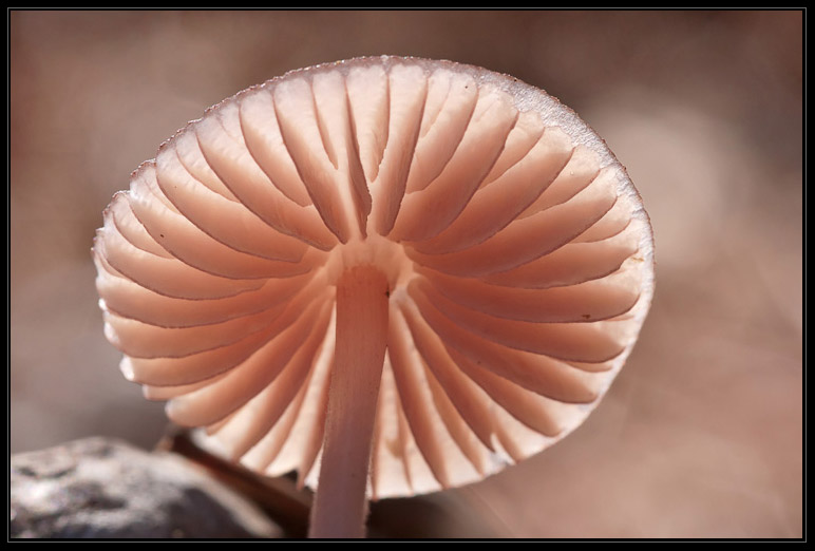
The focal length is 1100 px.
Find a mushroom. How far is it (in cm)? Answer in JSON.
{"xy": [376, 276], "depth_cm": 4.8}
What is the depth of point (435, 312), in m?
0.050
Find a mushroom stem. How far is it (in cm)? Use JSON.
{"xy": [353, 402], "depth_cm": 4.6}
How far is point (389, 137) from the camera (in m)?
0.044
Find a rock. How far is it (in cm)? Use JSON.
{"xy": [124, 495], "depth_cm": 5.4}
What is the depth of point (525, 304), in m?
0.047
